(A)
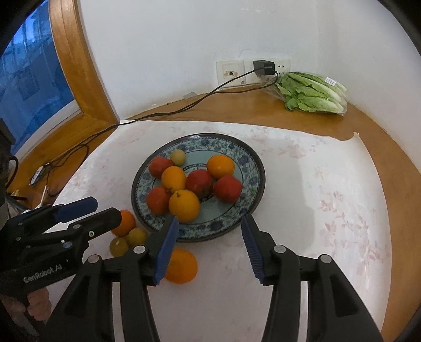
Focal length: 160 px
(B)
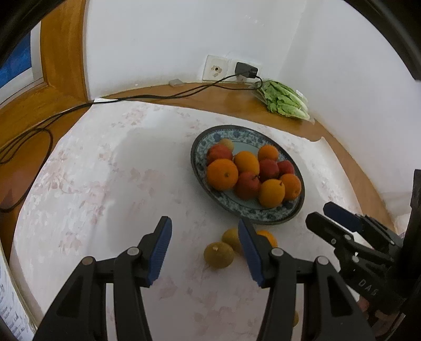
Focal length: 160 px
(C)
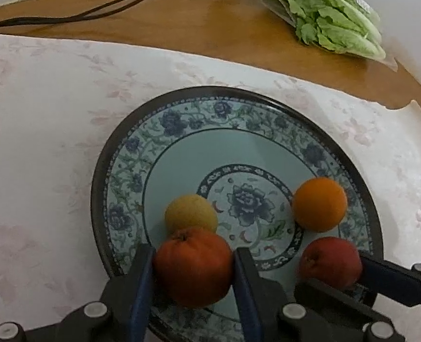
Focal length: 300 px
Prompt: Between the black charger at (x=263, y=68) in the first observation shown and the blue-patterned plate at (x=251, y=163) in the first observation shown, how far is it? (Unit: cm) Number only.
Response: 32.6

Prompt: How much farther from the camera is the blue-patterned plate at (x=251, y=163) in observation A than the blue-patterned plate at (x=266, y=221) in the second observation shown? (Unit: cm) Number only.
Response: 4.8

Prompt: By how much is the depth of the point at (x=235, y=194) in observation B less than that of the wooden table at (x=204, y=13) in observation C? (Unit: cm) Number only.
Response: 13.2

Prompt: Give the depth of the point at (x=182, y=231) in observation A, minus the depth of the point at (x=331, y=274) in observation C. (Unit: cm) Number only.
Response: 3.8

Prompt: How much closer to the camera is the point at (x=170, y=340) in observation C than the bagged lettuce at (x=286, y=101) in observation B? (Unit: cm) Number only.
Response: 30.1

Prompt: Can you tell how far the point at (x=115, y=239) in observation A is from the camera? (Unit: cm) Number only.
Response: 15.4

